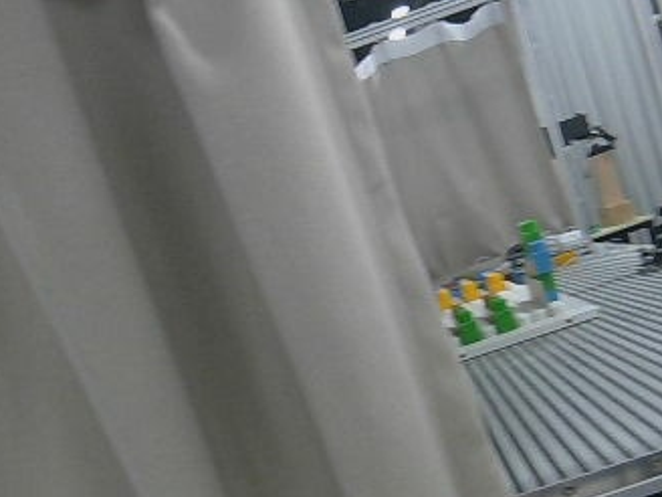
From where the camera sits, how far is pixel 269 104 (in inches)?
29.28

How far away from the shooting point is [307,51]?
0.782 meters

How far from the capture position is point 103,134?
798 mm

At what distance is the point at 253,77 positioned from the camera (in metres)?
0.747

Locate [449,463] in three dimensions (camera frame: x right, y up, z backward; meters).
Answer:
(0.093, -0.170, -0.732)

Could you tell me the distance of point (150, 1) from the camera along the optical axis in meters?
0.768

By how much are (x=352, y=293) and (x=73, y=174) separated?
9.73 inches

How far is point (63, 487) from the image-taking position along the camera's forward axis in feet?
2.750

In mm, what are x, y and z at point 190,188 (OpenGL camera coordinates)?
(-120, 51, -806)

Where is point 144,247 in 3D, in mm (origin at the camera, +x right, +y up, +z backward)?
(-157, 1, -793)

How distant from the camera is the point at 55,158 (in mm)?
762

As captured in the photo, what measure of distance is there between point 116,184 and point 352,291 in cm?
22.6

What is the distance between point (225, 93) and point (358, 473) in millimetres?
316

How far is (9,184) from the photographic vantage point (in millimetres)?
750

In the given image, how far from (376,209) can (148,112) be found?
0.709 feet

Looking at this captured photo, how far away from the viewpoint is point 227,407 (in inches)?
32.06
